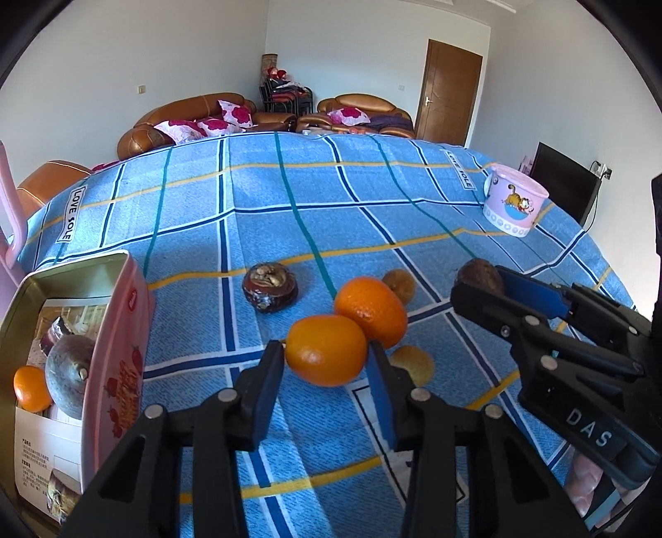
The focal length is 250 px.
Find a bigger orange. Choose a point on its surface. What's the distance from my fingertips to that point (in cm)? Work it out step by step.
Where the fingertips would meet: at (323, 349), depth ≈ 13.1 cm
Bigger orange: at (371, 311), depth ≈ 12.5 cm
Forward = object depth - fingertip depth = 12.5 - 13.1 = -0.6 cm
Right of the fingertips ≈ 2.4 cm
Down from the fingertips ≈ -2.1 cm
Straight-line distance = √(forward² + right² + down²) = √((-0.6)² + 2.4² + (-2.1)²) = 3.2 cm
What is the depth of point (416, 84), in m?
2.830
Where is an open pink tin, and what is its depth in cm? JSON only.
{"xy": [111, 343], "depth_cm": 9.7}
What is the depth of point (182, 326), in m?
0.152
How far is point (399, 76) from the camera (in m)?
2.806
